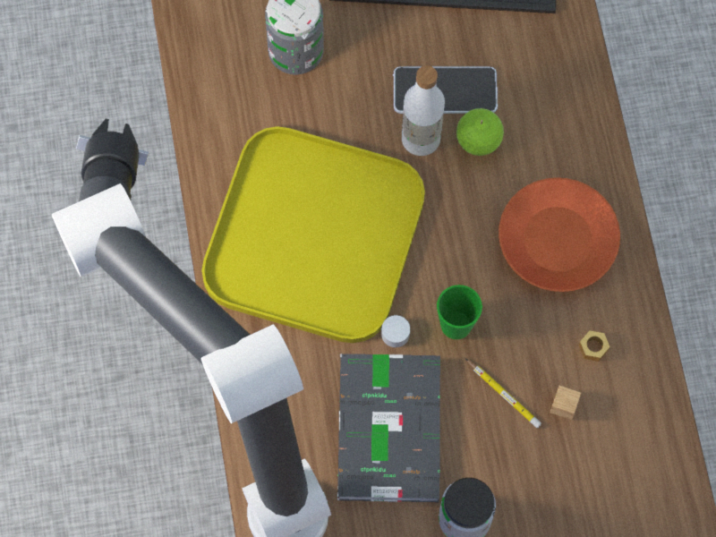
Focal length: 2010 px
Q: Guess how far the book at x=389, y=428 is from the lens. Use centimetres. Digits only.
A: 292
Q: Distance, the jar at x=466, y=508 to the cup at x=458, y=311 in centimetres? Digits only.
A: 34
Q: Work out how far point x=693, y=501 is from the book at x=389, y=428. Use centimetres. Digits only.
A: 45
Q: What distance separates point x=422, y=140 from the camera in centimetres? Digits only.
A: 303
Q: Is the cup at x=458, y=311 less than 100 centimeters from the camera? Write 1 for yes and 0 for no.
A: 0
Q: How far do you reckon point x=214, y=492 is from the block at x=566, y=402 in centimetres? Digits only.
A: 110
